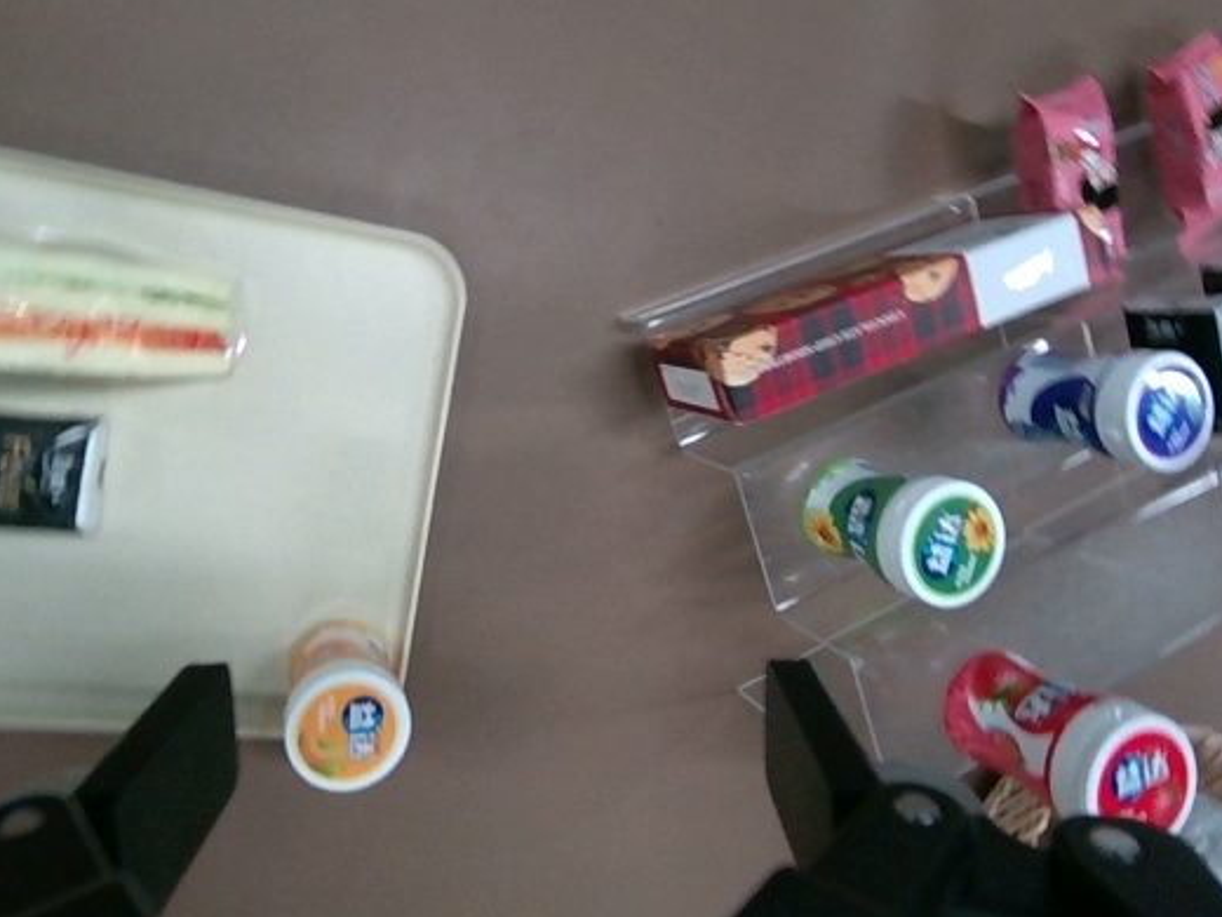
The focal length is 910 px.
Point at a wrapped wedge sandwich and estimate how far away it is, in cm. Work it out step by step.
Pixel: (69, 304)
Edges: (65, 378), (71, 246)
Size in the image = √((71 − 65)² + (378 − 246)²) = 132 px
Real size ≈ 5.6 cm
Depth = focal length × real size ÷ size in the image = 910 × 5.6 ÷ 132 = 38.6 cm
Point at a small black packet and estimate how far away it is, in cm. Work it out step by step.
Pixel: (10, 471)
Edges: (2, 527), (8, 414)
Size in the image = √((8 − 2)² + (527 − 414)²) = 113 px
Real size ≈ 5.1 cm
Depth = focal length × real size ÷ size in the image = 910 × 5.1 ÷ 113 = 41.1 cm
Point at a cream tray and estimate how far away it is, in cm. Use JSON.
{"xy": [250, 499], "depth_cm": 46.4}
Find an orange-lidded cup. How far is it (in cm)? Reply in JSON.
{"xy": [348, 718], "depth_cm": 40.0}
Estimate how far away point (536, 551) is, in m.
0.51
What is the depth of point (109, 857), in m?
0.10
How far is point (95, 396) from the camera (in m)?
0.44
